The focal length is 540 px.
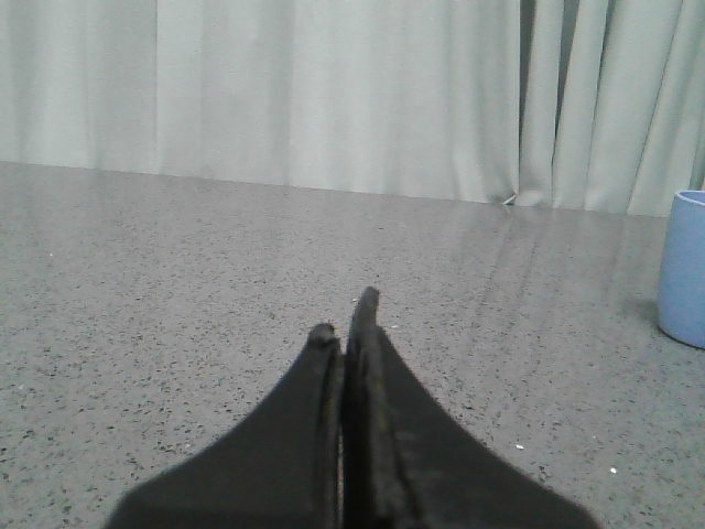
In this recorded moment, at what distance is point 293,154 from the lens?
0.78m

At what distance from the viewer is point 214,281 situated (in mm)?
431

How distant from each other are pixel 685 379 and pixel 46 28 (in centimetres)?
79.1

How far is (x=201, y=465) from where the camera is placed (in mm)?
65

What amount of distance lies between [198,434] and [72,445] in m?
0.05

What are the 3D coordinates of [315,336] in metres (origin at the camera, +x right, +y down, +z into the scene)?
(-0.008, 0.020, 0.112)

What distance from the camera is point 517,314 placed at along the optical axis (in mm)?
426

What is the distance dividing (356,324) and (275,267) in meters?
0.36

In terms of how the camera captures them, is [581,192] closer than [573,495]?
No

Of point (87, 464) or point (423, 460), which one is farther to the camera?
point (87, 464)

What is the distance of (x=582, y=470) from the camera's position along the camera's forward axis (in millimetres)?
258

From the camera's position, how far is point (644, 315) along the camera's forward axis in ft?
1.47

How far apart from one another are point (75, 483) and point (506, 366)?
0.24 meters

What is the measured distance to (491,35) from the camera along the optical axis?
72.9 centimetres

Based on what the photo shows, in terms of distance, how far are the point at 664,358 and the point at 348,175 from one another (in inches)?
19.96

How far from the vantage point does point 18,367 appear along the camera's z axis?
29.3cm

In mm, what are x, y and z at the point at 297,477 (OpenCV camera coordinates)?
(-6, 27, 62)

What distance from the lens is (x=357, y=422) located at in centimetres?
9.2

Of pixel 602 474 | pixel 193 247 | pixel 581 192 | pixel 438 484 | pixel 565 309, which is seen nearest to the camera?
pixel 438 484

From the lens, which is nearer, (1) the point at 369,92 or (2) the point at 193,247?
(2) the point at 193,247

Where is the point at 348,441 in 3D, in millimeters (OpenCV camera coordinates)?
(-1, 36, 96)

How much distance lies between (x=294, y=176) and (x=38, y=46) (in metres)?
0.37

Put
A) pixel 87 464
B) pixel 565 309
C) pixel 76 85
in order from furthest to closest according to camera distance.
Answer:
pixel 76 85
pixel 565 309
pixel 87 464
